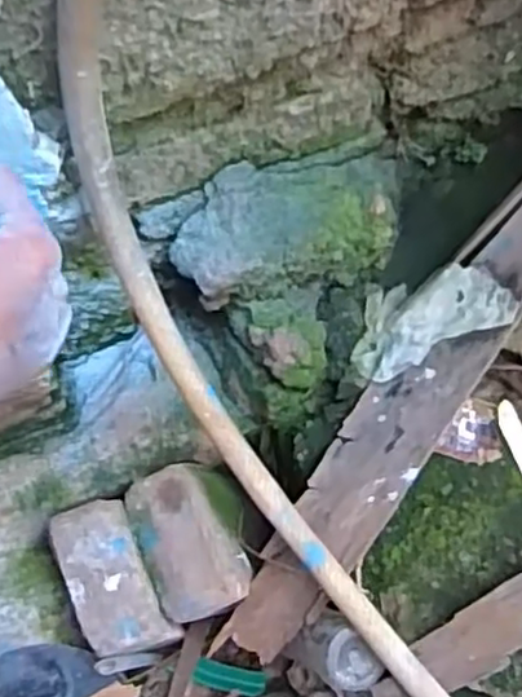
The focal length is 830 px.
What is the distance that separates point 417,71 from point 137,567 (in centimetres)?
36.7

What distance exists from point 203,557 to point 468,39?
1.210ft

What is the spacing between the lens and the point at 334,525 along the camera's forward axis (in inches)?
22.42

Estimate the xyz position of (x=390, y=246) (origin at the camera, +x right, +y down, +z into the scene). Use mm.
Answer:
(88, -64, 587)

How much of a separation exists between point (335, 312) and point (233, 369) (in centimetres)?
8.6

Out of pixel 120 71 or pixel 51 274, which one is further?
pixel 120 71

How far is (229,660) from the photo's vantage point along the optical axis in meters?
0.672

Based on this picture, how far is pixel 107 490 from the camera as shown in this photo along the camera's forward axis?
24.05 inches

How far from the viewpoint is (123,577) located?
555mm

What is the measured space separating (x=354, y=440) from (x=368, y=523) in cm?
5.9

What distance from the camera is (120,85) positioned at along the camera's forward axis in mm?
463

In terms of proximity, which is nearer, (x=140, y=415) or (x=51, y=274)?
(x=51, y=274)

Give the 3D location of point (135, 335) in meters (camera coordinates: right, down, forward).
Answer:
(-0.097, -0.006, 0.651)

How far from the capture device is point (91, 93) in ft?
1.395

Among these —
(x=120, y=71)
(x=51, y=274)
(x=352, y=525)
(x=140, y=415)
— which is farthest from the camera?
(x=140, y=415)

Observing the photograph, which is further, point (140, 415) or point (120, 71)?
point (140, 415)

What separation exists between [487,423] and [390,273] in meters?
0.127

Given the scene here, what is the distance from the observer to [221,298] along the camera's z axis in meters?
0.576

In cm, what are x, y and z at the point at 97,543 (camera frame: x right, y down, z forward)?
(-11.4, 13.7, 56.3)

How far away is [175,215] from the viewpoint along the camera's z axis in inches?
22.60

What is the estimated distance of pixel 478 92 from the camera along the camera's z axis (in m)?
0.590

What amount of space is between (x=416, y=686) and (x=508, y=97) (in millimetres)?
397

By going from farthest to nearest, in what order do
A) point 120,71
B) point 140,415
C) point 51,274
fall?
point 140,415, point 120,71, point 51,274
